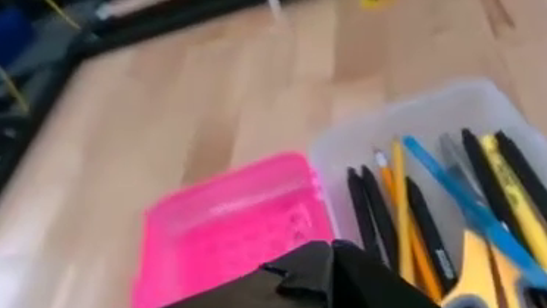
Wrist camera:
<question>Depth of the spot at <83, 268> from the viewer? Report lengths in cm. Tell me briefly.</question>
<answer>Looking through the camera, the spot at <83, 268> is about 39.4 cm away.</answer>
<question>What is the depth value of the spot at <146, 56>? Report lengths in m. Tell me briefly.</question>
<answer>The distance from the camera to the spot at <146, 56> is 0.635 m.</answer>
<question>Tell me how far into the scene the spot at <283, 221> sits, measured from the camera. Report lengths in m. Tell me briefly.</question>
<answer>Along the camera's viewing axis, the spot at <283, 221> is 0.348 m out.</answer>
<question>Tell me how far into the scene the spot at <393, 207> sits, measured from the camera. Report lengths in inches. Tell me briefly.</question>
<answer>From the viewpoint of this photo, the spot at <393, 207> is 12.5 in away.</answer>
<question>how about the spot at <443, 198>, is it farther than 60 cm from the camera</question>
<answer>No</answer>
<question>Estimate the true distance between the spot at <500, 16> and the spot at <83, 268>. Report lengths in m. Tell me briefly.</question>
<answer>The straight-line distance between the spot at <500, 16> and the spot at <83, 268> is 0.424 m.</answer>
